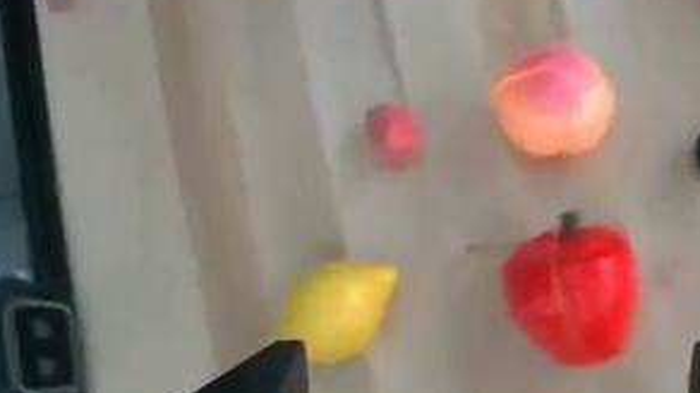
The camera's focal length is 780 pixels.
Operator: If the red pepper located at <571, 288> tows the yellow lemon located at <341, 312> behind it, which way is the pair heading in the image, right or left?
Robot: right
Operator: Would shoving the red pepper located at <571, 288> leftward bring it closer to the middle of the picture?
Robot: yes
